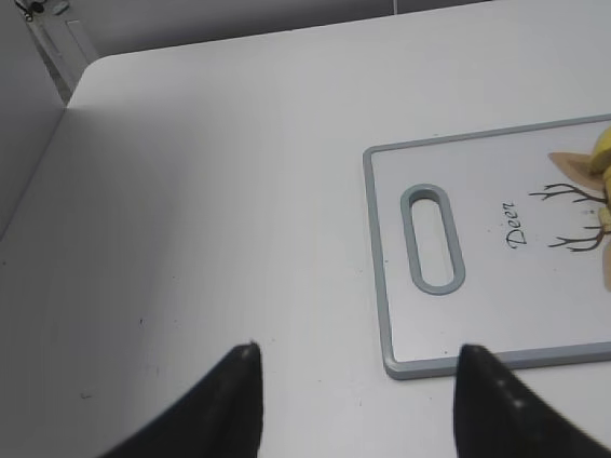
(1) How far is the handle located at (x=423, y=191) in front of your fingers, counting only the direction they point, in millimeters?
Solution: Close to 329 mm.
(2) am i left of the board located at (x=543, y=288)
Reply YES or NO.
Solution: YES
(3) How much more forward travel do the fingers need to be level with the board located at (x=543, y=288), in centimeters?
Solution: About 23.9 cm.
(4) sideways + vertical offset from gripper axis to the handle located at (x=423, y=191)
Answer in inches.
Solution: You'd move 2.3 in right and 1.6 in down.
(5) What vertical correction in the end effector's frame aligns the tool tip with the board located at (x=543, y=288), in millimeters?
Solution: Go 88 mm down.
